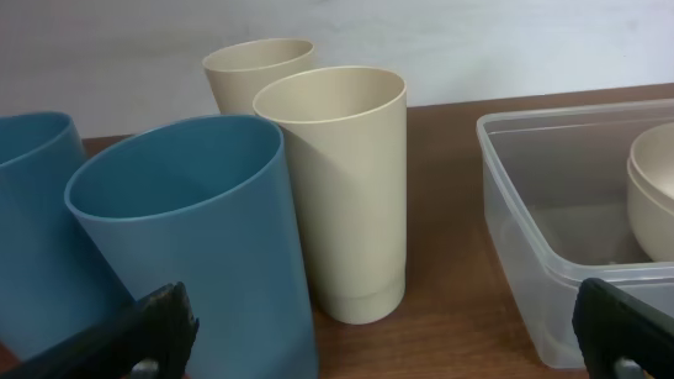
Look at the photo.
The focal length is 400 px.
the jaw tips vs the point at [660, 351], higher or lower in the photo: higher
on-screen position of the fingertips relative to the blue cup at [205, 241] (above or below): below
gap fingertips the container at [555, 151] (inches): 12.1
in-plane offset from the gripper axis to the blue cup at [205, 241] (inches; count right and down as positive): [-3.0, 1.2]
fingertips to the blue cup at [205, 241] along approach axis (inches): 2.5
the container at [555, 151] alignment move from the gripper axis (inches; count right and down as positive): [5.9, 3.1]
